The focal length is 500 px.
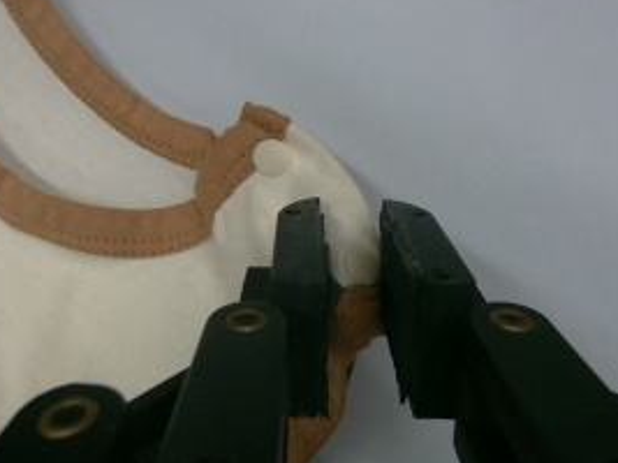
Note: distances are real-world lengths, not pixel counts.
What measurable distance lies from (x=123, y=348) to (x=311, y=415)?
0.04 m

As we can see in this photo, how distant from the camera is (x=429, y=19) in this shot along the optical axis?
6.42 inches

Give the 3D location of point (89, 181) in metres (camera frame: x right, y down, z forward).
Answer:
(-0.057, -0.013, 0.128)

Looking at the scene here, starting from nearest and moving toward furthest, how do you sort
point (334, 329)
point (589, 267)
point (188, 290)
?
1. point (334, 329)
2. point (188, 290)
3. point (589, 267)

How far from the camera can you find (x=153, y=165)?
12.8 cm

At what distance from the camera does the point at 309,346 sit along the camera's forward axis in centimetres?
7.7

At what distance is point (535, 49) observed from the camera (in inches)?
6.38

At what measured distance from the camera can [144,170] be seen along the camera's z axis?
0.417 ft

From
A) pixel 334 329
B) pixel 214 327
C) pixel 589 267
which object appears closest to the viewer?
pixel 214 327

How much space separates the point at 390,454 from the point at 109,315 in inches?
2.87

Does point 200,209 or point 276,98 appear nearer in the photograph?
point 200,209

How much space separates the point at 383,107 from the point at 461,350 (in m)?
0.09

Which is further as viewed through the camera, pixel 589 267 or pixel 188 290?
pixel 589 267

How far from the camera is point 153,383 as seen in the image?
0.330 feet

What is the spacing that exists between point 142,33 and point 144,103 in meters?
0.04

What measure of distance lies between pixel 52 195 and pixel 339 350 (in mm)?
76

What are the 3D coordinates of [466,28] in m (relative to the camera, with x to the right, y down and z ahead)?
(0.052, -0.067, 0.163)

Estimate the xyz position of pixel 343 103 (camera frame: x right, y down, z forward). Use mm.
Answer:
(10, -39, 151)

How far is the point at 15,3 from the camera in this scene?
14.6 cm

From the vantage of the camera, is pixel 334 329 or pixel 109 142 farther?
pixel 109 142

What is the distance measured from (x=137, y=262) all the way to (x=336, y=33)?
96mm

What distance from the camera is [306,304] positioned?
0.248 ft

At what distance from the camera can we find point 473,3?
0.17 meters
